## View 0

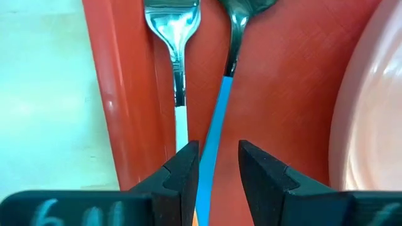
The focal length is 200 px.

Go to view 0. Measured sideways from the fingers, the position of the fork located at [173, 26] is 1.0in left.
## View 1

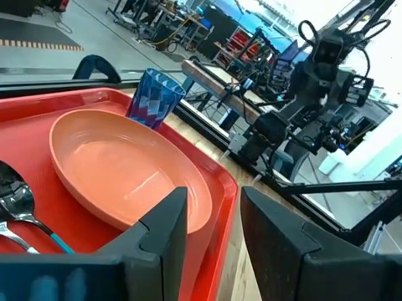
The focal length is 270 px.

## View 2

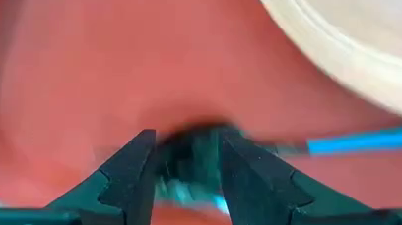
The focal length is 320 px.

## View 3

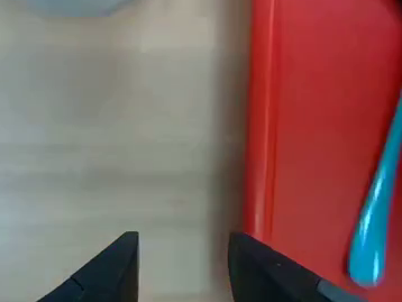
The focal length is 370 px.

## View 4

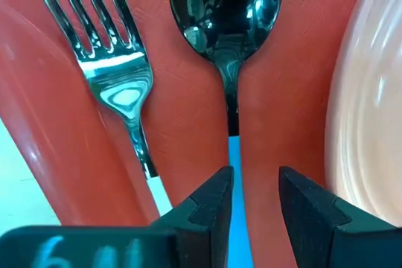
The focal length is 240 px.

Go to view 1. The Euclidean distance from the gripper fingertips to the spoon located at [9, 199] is 9.0in.
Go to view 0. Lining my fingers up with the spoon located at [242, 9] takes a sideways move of 0.4in right.
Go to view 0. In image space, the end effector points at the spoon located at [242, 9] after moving up.
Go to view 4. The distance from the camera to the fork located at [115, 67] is 3.8in.
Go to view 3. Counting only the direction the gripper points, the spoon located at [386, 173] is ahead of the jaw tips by 3.5in.
